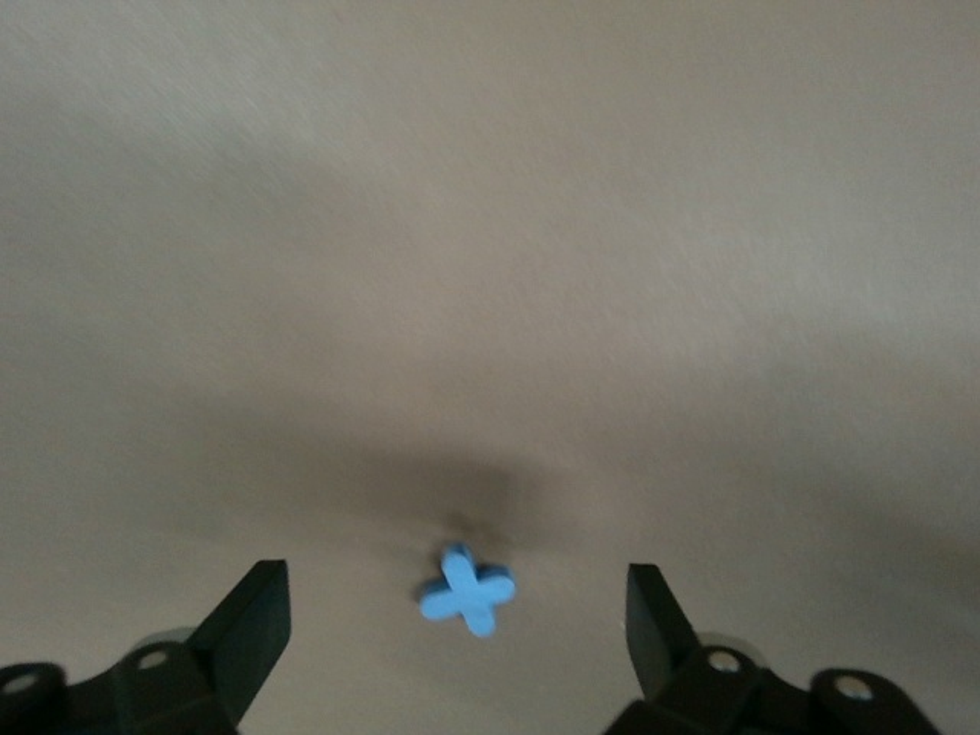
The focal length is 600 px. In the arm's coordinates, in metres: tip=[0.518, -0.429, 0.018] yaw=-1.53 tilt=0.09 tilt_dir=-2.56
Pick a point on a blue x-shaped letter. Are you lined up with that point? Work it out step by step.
Blue x-shaped letter: at (464, 588)
Where the gripper would land: (458, 572)
Offset right in the image ≈ 0.002 m
Offset up in the image ≈ -0.006 m
Image right, in the arm's axes = (cos(yaw), sin(yaw)) = (cos(-1.53), sin(-1.53)) = (0.041, -0.999)
Image up, in the arm's axes = (-sin(yaw), cos(yaw)) = (0.999, 0.041)
Move = offset right * image right + offset up * image up = 0.002 * (0.041, -0.999) + (-0.006) * (0.999, 0.041) = (-0.006, -0.002) m
New position = tip + move = (0.518, -0.429) + (-0.006, -0.002) = (0.512, -0.431) m
Distance to move = sqrt((-0.006)^2 + (-0.002)^2) = 0.006 m
Lined up (within 0.02 m)? 0.006 < 0.02, so yes
